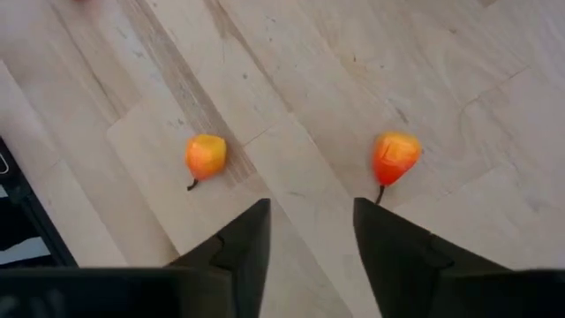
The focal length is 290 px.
What's the camera depth reading for pixel (365, 191) in cm? A rough figure will do. Answer in JSON. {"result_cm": 20}
What's the camera depth reading for pixel (59, 39) in cm? A rough figure will do. Answer in JSON. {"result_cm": 24}
What's the camera depth reading for pixel (15, 21) in cm? A rough figure will do. Answer in JSON. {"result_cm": 25}
What's the camera depth reading for pixel (248, 257) in cm? A rough figure will do. Answer in JSON. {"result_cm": 7}
What's the camera depth reading for pixel (202, 223) in cm? A rough figure will do. Answer in JSON. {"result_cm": 23}
What's the camera depth reading for pixel (481, 73) in cm? A rough figure will do. Answer in JSON. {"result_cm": 19}
Work out how far pixel (508, 182) is from the camera's viewpoint. [cm] A rough figure will do. Answer in JSON. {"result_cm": 19}
